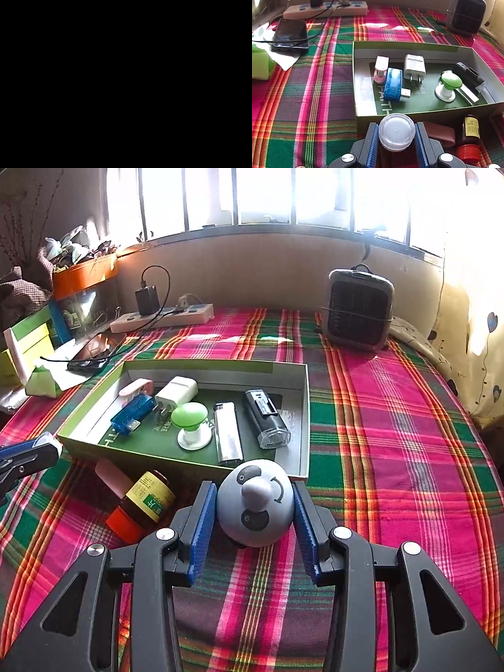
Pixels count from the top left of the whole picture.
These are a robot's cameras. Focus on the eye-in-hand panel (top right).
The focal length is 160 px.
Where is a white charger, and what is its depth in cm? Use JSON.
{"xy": [415, 66], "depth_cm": 24.6}
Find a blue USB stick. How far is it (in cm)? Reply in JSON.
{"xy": [393, 84], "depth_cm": 21.6}
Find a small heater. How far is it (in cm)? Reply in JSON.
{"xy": [466, 12], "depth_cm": 40.5}
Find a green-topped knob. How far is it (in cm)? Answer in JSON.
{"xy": [448, 86], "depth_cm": 21.3}
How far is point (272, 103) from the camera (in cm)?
17.5
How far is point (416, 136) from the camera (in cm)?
10.7
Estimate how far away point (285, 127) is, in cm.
15.7
